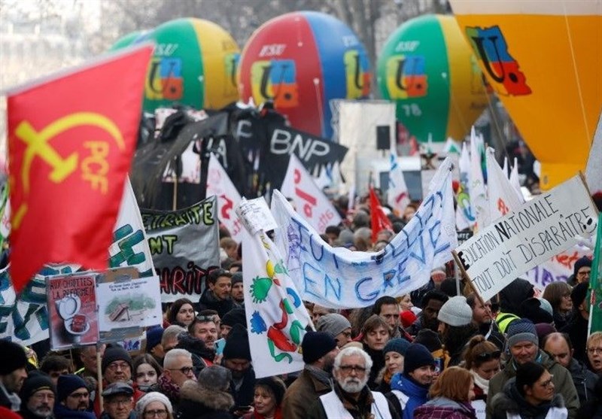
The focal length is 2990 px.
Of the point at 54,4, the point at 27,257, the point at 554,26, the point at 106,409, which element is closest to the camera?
the point at 27,257

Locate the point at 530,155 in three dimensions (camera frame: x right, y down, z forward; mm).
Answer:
(4385, -1033, 56945)

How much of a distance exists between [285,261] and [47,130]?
6.48 metres

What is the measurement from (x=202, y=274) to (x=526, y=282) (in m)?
3.26

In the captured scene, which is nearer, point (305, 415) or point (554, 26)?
point (305, 415)

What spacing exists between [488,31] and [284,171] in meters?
5.16

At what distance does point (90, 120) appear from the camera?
509 inches

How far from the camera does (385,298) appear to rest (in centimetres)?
1852

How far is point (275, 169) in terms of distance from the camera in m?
37.8

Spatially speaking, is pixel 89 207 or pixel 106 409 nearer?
pixel 89 207

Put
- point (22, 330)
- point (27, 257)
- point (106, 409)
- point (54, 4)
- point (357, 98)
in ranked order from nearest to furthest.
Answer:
point (27, 257)
point (106, 409)
point (22, 330)
point (54, 4)
point (357, 98)

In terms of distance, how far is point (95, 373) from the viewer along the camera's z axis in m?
17.2

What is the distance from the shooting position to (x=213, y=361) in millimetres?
17997

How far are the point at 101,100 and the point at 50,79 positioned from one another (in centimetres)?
27

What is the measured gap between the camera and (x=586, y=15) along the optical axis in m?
31.0

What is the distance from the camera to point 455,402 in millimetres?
14480

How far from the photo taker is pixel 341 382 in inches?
552

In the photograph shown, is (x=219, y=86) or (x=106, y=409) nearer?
(x=106, y=409)

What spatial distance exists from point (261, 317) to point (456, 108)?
41.8 meters

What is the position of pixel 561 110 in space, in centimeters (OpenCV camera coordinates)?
(285, -108, 3258)

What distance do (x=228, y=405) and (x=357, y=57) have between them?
1890 inches

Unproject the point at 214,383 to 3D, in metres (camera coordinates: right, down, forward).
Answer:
(-0.43, 0.86, 14.78)

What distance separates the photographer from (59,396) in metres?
14.9
